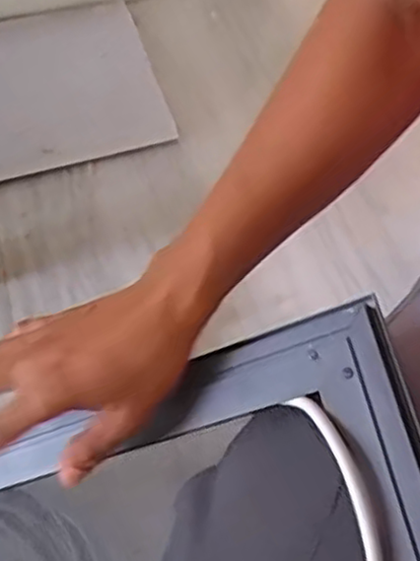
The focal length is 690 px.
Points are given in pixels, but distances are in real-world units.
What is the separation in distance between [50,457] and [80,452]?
68mm

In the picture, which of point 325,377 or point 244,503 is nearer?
point 325,377

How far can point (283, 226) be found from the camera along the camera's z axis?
0.42 m

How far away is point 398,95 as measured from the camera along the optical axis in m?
0.40

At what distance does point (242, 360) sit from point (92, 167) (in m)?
0.48

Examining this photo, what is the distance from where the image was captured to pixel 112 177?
2.699ft

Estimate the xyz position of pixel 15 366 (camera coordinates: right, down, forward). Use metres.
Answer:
(-0.112, 0.049, 0.391)

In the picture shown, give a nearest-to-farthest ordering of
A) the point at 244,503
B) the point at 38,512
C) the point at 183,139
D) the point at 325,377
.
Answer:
1. the point at 325,377
2. the point at 244,503
3. the point at 38,512
4. the point at 183,139

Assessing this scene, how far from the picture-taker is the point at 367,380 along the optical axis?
1.198 ft

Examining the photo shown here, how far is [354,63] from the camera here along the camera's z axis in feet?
1.28

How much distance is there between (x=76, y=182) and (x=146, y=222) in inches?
3.87

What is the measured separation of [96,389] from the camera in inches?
14.75

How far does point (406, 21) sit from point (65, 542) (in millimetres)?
500

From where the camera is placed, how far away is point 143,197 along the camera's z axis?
817mm

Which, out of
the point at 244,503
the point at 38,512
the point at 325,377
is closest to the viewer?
the point at 325,377

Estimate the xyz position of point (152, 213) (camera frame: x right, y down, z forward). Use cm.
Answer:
(-6.8, -7.9, 80.7)

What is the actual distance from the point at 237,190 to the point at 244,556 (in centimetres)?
20.5

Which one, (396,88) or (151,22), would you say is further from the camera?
(151,22)

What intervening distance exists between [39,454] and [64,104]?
0.56m

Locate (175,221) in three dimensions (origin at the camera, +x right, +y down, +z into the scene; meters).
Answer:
(-0.042, -0.070, 0.811)

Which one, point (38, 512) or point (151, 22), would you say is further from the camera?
point (151, 22)

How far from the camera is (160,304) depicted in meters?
0.39

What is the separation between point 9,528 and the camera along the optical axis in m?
0.61
